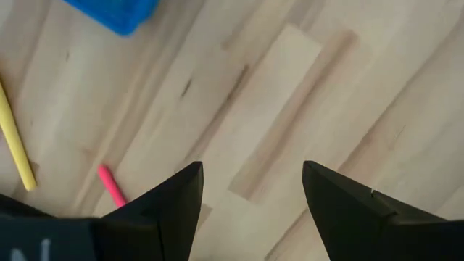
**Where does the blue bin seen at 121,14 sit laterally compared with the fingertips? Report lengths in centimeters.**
Left: 8.6 centimeters.

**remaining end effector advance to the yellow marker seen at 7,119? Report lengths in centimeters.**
Approximately 11.8 centimeters.

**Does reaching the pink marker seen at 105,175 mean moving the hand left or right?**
Left.

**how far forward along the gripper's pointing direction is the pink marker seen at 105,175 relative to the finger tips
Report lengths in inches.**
Approximately 4.8 inches.

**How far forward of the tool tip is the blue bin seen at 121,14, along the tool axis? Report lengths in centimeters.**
Approximately 7.7 centimeters.

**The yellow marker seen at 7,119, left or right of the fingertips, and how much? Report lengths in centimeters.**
Left: 22.9 centimeters.

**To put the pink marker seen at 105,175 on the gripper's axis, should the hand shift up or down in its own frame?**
Down.

